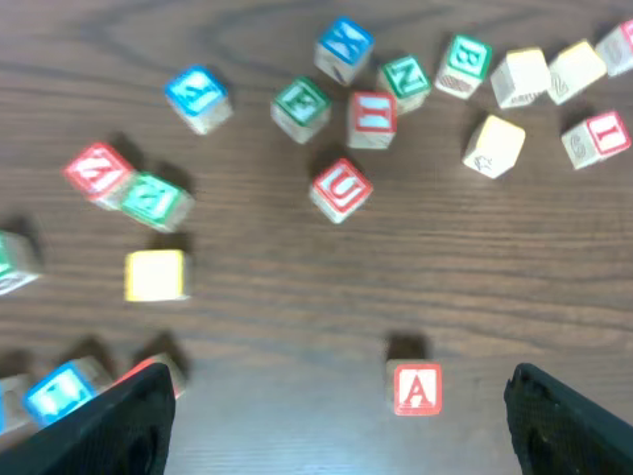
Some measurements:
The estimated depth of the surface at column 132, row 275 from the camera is 27.1 centimetres.
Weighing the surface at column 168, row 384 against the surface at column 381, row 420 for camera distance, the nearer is the surface at column 168, row 384.
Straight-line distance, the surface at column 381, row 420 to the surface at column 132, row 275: 19.1 centimetres.
